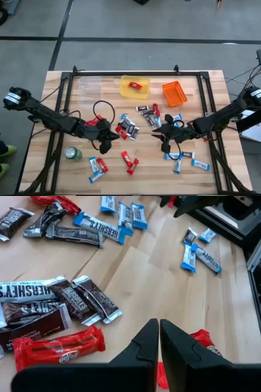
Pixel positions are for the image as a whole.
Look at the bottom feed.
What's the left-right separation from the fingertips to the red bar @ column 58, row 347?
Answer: Left 0.095 m
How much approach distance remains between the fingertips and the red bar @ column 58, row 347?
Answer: 0.050 m
